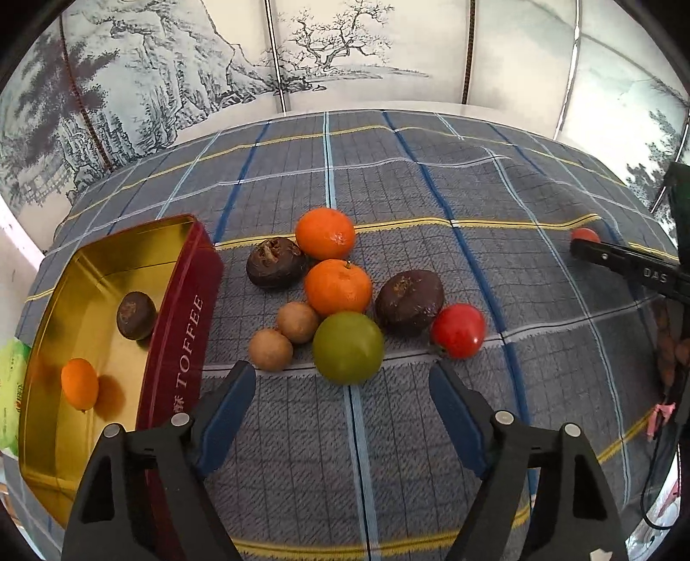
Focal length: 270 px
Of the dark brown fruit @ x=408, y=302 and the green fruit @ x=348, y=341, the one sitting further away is the dark brown fruit.
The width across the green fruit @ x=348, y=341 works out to 3 centimeters.
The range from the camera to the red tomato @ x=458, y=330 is 13 centimeters.
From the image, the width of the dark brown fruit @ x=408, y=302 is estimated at 4 centimeters.
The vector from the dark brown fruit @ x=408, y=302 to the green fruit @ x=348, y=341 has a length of 4 centimeters.
